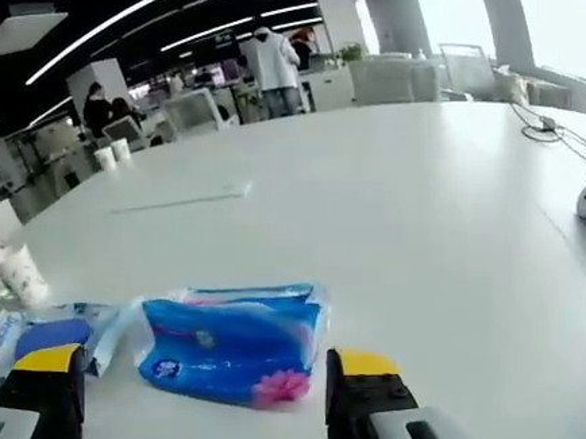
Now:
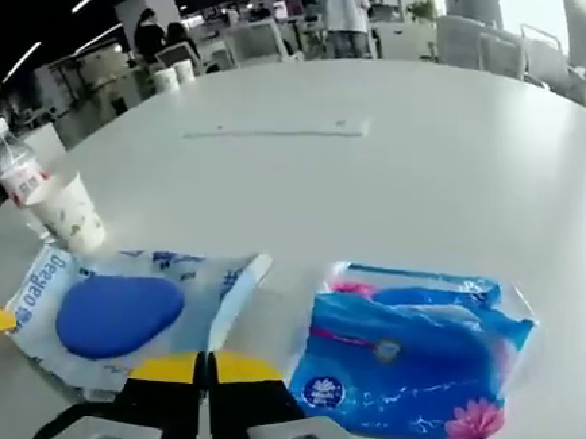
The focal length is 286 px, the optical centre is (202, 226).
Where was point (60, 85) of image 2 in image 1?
[16, 159]
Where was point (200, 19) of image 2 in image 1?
[147, 89]
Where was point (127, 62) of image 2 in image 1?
[78, 136]
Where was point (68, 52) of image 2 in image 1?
[23, 124]
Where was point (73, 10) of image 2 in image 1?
[27, 82]
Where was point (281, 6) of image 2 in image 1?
[218, 71]
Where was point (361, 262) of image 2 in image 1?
[206, 287]
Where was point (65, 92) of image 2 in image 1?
[21, 166]
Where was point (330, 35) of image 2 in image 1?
[263, 95]
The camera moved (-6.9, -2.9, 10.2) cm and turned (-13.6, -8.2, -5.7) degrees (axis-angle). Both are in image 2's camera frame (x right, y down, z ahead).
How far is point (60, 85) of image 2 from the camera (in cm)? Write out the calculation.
In image 1: (16, 159)
Lens distortion: too large to triangulate
Estimated depth: about 434.4 cm
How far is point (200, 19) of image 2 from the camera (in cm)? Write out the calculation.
In image 1: (147, 89)
Lens distortion: too large to triangulate
Estimated depth: about 297.6 cm
